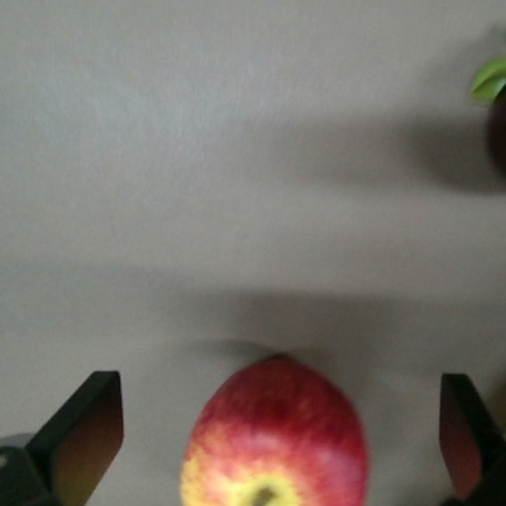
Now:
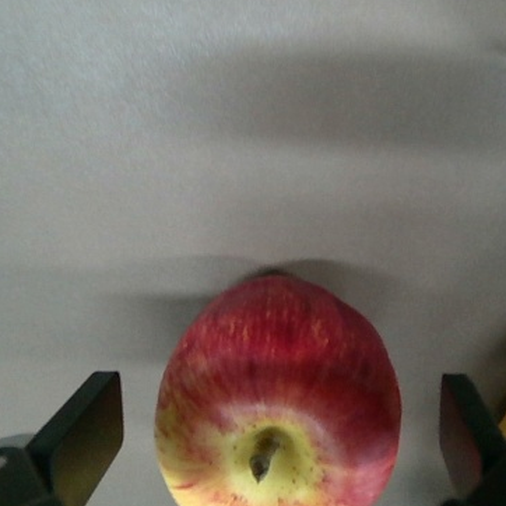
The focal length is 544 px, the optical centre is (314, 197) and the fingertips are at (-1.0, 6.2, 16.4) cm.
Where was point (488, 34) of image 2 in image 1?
[444, 174]
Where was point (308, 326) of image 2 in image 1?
[297, 403]
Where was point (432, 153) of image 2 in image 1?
[405, 265]
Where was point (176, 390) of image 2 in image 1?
[199, 447]
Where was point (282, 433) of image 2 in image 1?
[274, 485]
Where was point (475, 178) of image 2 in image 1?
[439, 286]
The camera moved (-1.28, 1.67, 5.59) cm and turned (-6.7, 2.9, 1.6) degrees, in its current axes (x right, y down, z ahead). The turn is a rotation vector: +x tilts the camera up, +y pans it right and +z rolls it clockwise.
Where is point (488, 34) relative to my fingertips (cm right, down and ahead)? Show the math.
Match in image 1: (444, 174)
Lens distortion: small
With the camera's turn undone = (444, 174) rotated by (6.7, -2.9, -1.6) degrees = (415, 107)
Disparity in x = 415 - 488 = -73 px
Pixels from centre = 415 - 314 = 101 px
Depth = (focal length * move right - pixels from centre * move ahead) / disparity = (544 * (-1.28) - 101 * 5.59) / (-73) = (-696.32 - 564.59) / (-73) = -1260.91 / (-73) = 17.3 cm
Right of the camera = (x - centre x) * depth / focal length = (488 - 314) * 17.3 / 544 = 5.5 cm
Down from the camera = (y - centre y) * depth / focal length = (34 - 197) * 17.3 / 544 = -5.2 cm
Offset = (right, down, depth) - fingertips = (5.5, -5.2, 17.3) - (-1.0, 6.2, 16.4) = (6.5, -11.4, 0.9) cm
Is that point where the fingertips would close? no
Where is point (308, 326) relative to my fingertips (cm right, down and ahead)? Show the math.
Match in image 1: (297, 403)
Lens distortion: small
With the camera's turn undone = (297, 403) rotated by (6.7, -2.9, -1.6) degrees = (275, 334)
Disparity in x = 275 - 308 = -33 px
Pixels from centre = 275 - 314 = -39 px
Depth = (focal length * move right - pixels from centre * move ahead) / disparity = (544 * (-1.28) - (-39) * 5.59) / (-33) = (-696.32 - (-218.01)) / (-33) = -478.31 / (-33) = 14.5 cm
Right of the camera = (x - centre x) * depth / focal length = (308 - 314) * 14.5 / 544 = -0.2 cm
Down from the camera = (y - centre y) * depth / focal length = (326 - 197) * 14.5 / 544 = 3.4 cm
Offset = (right, down, depth) - fingertips = (-0.2, 3.4, 14.5) - (-1.0, 6.2, 16.4) = (0.8, -2.8, -1.9) cm
Is that point where the fingertips would close? no
